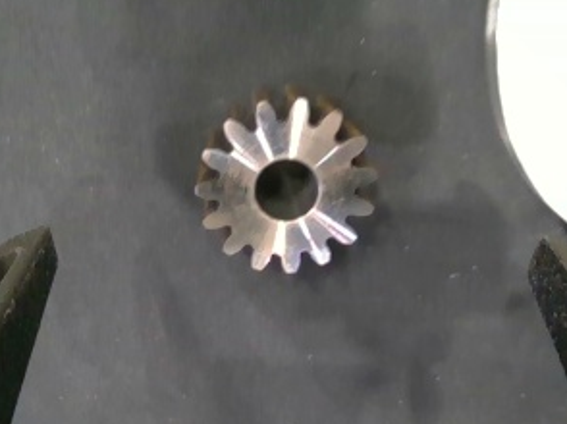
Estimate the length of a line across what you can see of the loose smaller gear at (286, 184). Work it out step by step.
Actual size ≈ 3.8 cm
Endpoints: (201, 180), (357, 189)
Apparent size = √((357 - 201)² + (189 - 180)²) = 156 px
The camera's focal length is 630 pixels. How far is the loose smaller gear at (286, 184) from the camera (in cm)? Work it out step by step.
Depth = focal length × actual size / apparent size = 630 × 3.8 / 156 = 15.3 cm
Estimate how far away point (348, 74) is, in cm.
16.2
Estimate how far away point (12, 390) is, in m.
0.102
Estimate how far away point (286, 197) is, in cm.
15.5
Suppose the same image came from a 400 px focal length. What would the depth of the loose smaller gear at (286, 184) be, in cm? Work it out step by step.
Depth = focal length × actual size / apparent size = 400 × 3.8 / 156 = 9.7 cm
